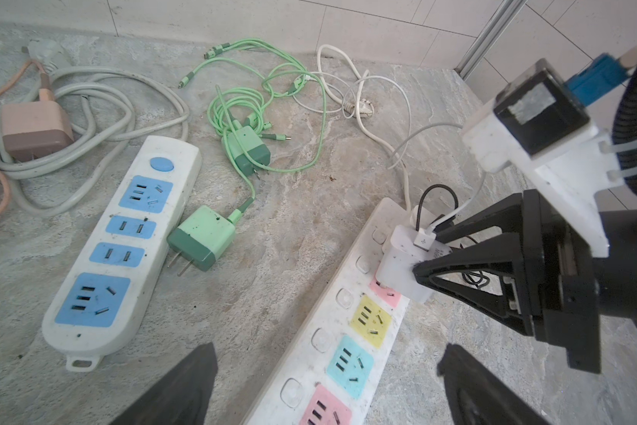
In the wrist camera image, the vertical offset of the pink plug at <35, 132> from the gripper's pointing line is 4 cm up.
The side offset from the fingertips to the pink plug at <35, 132> works out to 26 cm left.
Only counting the approach direction, the pink plug at <35, 132> is forward of the fingertip plane by 17 cm.
Only counting the approach direction, the white plug at <399, 264> is forward of the fingertip plane by 13 cm.
To reach the power strip at <355, 322>, the hand has to go right.
The forward distance from the fingertips along the tool axis to the power strip at <355, 322> is 10 cm.
